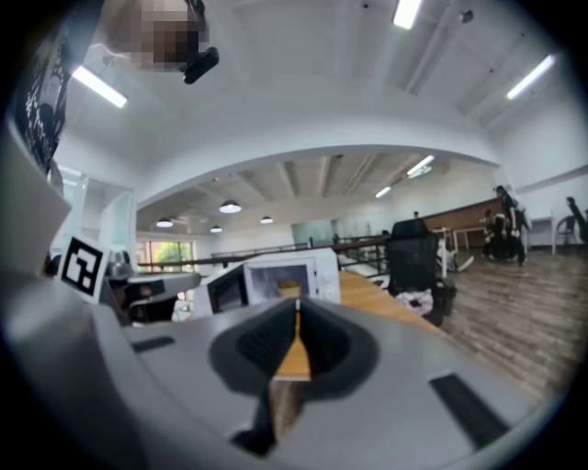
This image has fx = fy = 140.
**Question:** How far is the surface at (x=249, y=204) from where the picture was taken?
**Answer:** 5.46 meters

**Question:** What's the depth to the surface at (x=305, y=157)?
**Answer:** 1.70 meters

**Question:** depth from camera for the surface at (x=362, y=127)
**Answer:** 1.51 meters

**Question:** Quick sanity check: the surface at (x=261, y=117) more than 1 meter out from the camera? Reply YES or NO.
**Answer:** YES

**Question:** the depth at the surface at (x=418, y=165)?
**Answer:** 3.06 meters

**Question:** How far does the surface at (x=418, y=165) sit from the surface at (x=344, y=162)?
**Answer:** 2.35 meters

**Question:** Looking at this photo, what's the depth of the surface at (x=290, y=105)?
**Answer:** 1.63 meters

